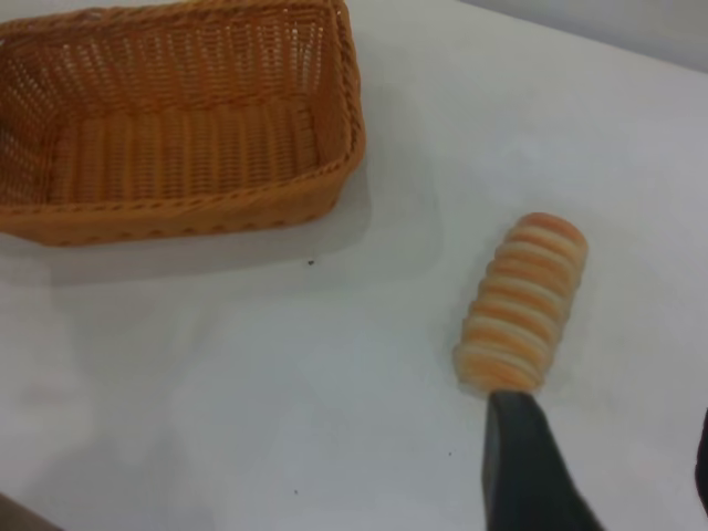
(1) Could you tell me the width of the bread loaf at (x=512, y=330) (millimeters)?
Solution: 62 mm
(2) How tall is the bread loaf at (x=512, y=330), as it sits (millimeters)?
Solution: 40 mm
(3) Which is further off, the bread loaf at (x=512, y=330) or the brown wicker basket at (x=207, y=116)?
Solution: The brown wicker basket
